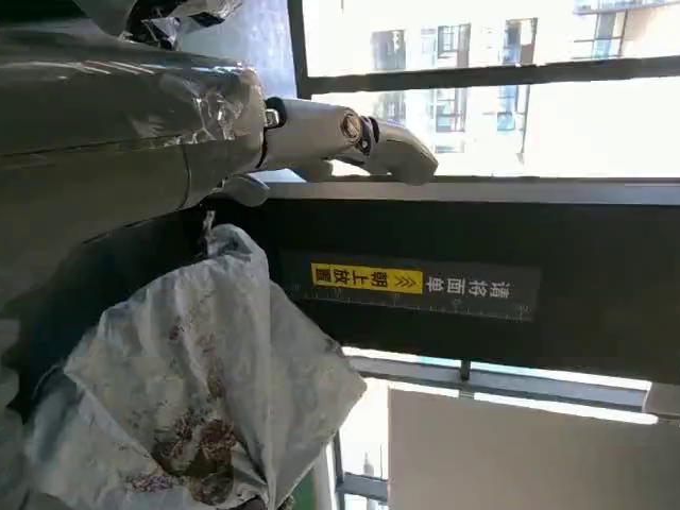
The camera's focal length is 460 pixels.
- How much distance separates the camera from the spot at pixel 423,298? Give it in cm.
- It's roughly 37.8 cm from the lens.
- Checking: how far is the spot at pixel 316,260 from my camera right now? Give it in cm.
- Close to 39.0 cm.
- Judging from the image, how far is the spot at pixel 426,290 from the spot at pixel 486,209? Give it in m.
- That's roughly 0.082 m.
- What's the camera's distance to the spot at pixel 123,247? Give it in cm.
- That's 33.1 cm.
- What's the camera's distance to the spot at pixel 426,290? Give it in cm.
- That's 37.4 cm.
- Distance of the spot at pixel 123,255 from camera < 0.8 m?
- yes
